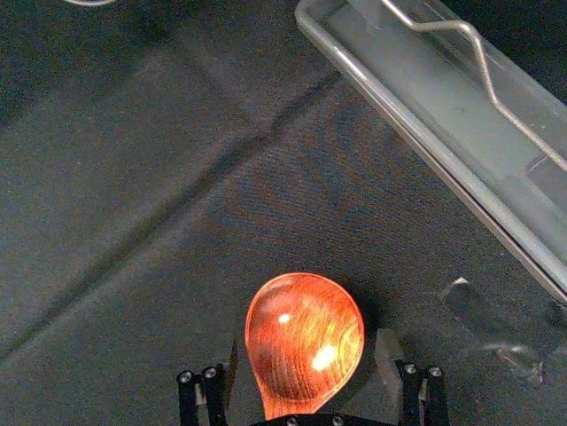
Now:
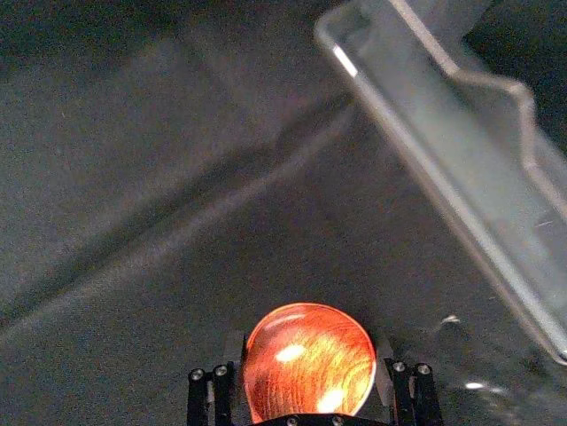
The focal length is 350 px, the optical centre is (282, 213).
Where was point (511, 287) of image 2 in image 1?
[519, 241]
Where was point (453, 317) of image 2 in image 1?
[463, 278]
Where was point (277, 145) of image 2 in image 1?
[272, 132]
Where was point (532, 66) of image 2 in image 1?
[523, 14]
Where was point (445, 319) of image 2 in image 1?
[455, 281]
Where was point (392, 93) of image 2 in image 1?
[376, 65]
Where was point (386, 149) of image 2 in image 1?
[378, 120]
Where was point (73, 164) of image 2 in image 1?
[91, 174]
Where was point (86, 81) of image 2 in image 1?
[95, 98]
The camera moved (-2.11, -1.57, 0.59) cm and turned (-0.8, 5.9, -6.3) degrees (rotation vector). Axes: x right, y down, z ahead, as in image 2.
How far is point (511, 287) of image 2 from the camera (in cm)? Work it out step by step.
Match in image 1: (519, 241)
Lens distortion: small
Corrected for the turn = (519, 241) rotated by (0.8, -5.9, 6.3) degrees = (466, 257)
Parallax in x = 466 - 511 = -45 px
Pixels from centre = 466 - 282 = 184 px
Depth = (focal length * move right - pixels from centre * move ahead) / parallax = (350 * (-2.11) - 184 * 0.59) / (-45) = (-738.5 - 108.56) / (-45) = -847.06 / (-45) = 18.8 cm
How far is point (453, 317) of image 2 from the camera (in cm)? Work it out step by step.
Match in image 1: (463, 278)
Lens distortion: small
Corrected for the turn = (463, 278) rotated by (0.8, -5.9, 6.3) degrees = (412, 287)
Parallax in x = 412 - 453 = -41 px
Pixels from centre = 412 - 282 = 130 px
Depth = (focal length * move right - pixels from centre * move ahead) / parallax = (350 * (-2.11) - 130 * 0.59) / (-41) = (-738.5 - 76.7) / (-41) = -815.2 / (-41) = 19.9 cm
